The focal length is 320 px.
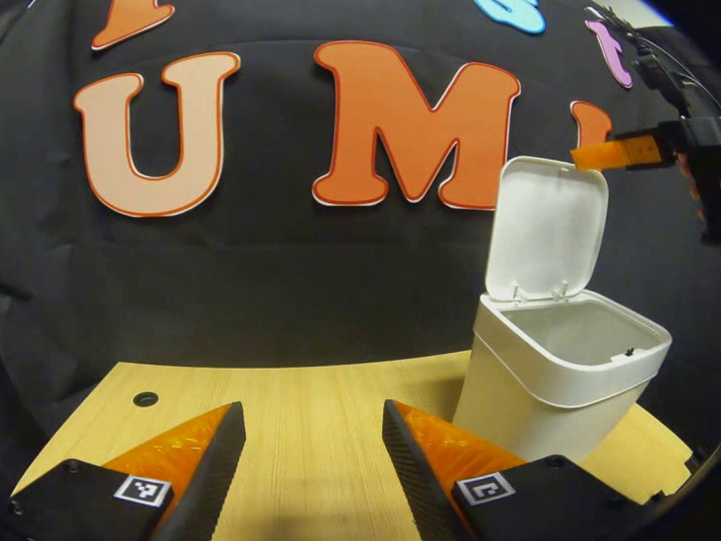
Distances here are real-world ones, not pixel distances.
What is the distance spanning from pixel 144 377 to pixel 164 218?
1.322ft

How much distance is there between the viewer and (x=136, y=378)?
0.512 metres

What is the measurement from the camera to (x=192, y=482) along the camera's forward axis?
6.6 cm

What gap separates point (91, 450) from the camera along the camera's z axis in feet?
0.966

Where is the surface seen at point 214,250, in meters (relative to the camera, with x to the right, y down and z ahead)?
(-0.239, -0.038, 0.476)

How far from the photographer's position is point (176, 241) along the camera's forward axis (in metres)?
0.453

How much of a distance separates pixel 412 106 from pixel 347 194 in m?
0.197

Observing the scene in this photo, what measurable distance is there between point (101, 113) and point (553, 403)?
0.730 m

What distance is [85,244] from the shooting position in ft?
1.329

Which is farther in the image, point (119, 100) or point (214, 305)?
point (214, 305)

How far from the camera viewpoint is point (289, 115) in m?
0.411

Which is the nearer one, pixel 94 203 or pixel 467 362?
pixel 94 203

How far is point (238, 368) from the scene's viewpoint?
59.9 centimetres

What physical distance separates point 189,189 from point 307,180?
187mm

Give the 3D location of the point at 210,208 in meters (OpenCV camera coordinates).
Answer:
(-0.232, -0.112, 0.444)

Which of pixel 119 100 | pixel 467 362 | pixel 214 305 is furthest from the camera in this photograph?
pixel 467 362

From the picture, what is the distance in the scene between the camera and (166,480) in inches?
2.49

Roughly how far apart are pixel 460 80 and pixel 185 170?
48.2 cm

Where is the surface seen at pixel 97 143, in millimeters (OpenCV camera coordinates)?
(-415, -243, 337)

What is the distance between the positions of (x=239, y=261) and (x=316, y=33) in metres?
0.452

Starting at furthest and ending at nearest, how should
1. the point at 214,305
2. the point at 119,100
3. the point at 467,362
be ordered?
the point at 467,362 → the point at 214,305 → the point at 119,100

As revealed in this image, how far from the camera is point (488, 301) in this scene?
386 mm
